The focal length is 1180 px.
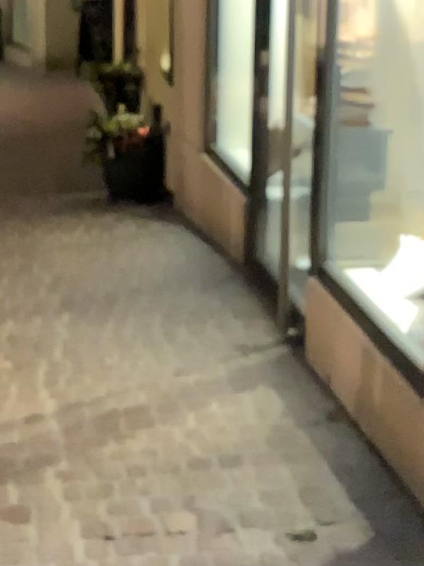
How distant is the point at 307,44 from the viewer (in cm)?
417

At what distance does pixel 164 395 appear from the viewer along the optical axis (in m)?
3.95

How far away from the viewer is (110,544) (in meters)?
2.98

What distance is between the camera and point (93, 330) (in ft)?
15.1

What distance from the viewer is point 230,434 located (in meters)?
3.66

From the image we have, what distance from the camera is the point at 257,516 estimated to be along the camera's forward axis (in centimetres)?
314

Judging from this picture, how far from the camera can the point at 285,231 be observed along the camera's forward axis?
4.43 meters
